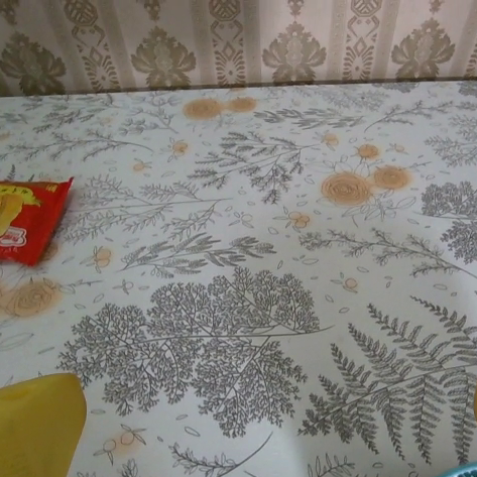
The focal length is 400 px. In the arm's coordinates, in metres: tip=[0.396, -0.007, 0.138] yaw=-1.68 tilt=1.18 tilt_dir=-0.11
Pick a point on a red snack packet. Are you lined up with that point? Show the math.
Red snack packet: at (0, 216)
Going straight down, the gripper lands: below the picture
Gap right in the picture ≈ -0.201 m
Gap up in the picture ≈ 0.172 m
Picture right, in the arm's axes = (cos(yaw), sin(yaw)) = (cos(-1.68), sin(-1.68)) = (-0.109, -0.994)
Picture up, in the arm's axes = (-sin(yaw), cos(yaw)) = (0.994, -0.109)
Move = gap right × picture right + gap up × picture up = -0.201 × (-0.109, -0.994) + 0.172 × (0.994, -0.109) = (0.193, 0.181) m
New position = tip + move = (0.396, -0.007) + (0.193, 0.181) = (0.589, 0.174) m
Length of the move = √(0.193² + 0.181²) = 0.265 m
Lined up (within 0.02 m)? 0.265 ≥ 0.02, so no
